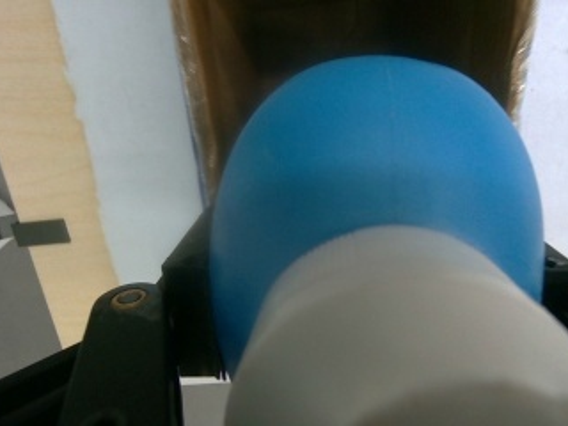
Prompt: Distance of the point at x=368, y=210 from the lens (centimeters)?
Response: Around 7.6 cm

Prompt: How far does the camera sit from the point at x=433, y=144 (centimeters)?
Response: Around 7.9 cm

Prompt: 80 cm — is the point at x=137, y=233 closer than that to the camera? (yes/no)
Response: Yes

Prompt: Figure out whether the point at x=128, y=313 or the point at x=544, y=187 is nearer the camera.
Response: The point at x=128, y=313

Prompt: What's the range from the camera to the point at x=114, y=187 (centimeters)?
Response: Around 30.9 cm

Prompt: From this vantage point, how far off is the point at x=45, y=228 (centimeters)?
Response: Around 33.5 cm

